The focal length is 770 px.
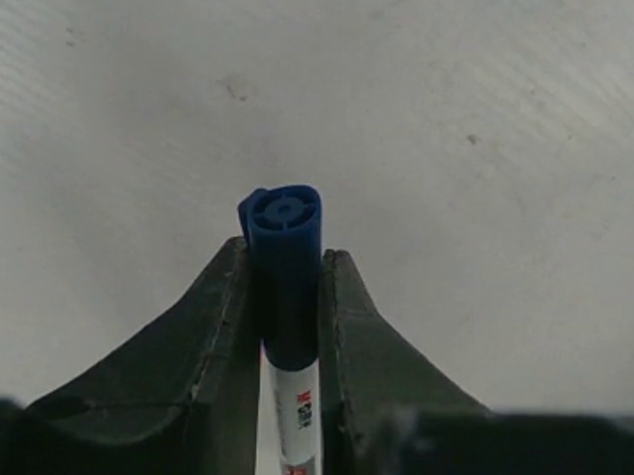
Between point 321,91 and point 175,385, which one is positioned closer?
point 175,385

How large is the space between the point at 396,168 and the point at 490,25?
0.157 feet

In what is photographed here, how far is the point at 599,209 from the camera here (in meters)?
0.245

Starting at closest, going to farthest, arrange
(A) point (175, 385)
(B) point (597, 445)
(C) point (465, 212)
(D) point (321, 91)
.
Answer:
(B) point (597, 445) → (A) point (175, 385) → (D) point (321, 91) → (C) point (465, 212)

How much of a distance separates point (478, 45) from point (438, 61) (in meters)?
0.012

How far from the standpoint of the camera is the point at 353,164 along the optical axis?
0.718 feet

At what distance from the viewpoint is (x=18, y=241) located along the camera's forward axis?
0.684 feet

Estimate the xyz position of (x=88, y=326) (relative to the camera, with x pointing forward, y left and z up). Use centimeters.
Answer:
(22.5, 6.6, -2.5)

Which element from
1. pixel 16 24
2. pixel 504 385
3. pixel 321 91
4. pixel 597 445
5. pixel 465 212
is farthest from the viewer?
pixel 504 385

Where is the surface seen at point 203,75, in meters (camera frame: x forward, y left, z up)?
(0.198, 0.029, 0.042)

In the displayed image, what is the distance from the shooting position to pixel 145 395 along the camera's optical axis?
0.081 meters

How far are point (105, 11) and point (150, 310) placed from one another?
3.44 inches

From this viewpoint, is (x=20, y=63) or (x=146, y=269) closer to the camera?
(x=20, y=63)

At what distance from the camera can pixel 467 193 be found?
9.12 inches

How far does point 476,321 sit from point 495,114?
0.072 meters

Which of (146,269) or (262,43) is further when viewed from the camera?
(146,269)

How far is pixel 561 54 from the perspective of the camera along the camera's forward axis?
0.712 ft

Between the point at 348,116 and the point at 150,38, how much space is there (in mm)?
57

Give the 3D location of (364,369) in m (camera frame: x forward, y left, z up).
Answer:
(0.089, -0.005, -0.015)

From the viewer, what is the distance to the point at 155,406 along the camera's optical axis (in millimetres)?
77

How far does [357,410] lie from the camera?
2.99 inches

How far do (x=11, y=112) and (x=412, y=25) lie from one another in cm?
10.6

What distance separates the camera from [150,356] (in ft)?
0.302
